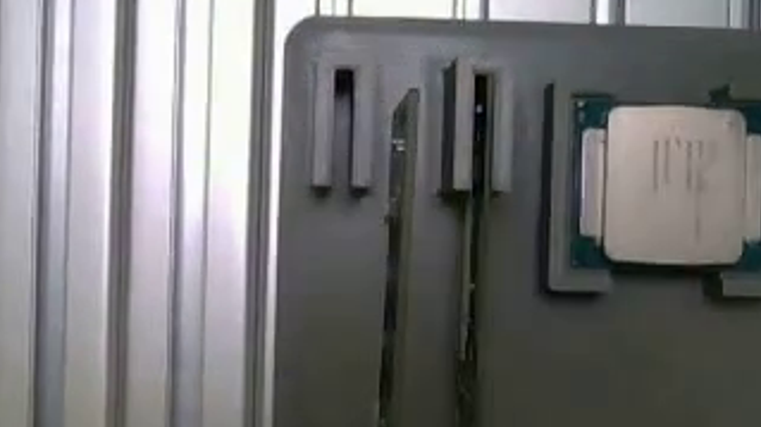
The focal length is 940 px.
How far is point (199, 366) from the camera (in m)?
0.272
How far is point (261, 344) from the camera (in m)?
0.271
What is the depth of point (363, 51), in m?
0.262
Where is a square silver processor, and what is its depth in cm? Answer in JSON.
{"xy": [671, 196], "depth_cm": 24.9}
